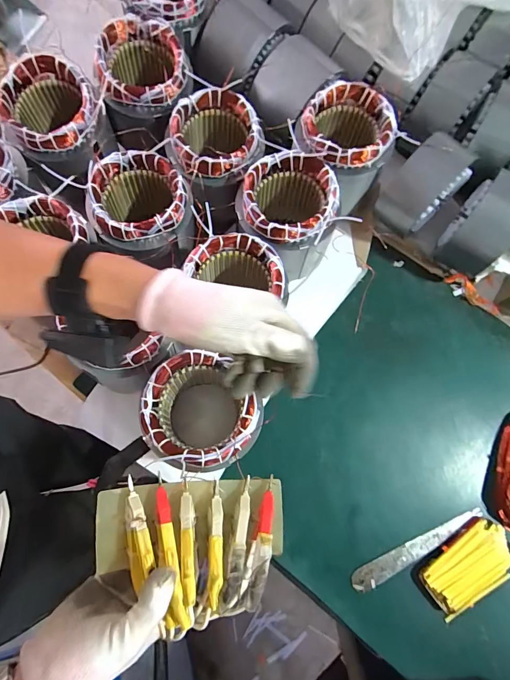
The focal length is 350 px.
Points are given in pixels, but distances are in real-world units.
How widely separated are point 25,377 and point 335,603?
47.80 inches

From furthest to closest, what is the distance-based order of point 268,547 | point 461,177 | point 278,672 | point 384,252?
point 278,672, point 384,252, point 461,177, point 268,547

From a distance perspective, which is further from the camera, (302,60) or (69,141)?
(302,60)

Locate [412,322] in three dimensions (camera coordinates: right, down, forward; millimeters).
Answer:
(272, -28, 635)

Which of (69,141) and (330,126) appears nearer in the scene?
(69,141)

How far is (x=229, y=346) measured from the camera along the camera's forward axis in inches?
10.64

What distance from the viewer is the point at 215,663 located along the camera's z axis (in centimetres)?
116.4

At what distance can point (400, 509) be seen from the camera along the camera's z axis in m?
0.557

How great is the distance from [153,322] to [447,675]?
640 mm

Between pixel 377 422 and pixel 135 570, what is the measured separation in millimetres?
422

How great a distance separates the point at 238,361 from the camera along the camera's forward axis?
1.095ft

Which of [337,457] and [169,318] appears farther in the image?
[337,457]

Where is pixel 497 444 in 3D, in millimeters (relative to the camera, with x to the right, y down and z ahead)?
(392, 174, 596)

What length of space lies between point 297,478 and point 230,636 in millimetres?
1060

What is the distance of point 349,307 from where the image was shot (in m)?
0.649

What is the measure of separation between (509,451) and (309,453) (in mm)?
314

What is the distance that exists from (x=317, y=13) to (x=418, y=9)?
0.218 metres

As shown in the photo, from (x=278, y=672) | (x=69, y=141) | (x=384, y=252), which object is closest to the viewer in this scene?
(x=69, y=141)

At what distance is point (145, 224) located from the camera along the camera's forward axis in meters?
0.495

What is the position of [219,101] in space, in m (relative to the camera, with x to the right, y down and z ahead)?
(-0.058, -0.377, 0.578)

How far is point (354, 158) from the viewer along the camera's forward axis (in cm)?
55.9

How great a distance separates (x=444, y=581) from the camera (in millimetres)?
521

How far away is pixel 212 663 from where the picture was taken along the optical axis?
1.164 meters
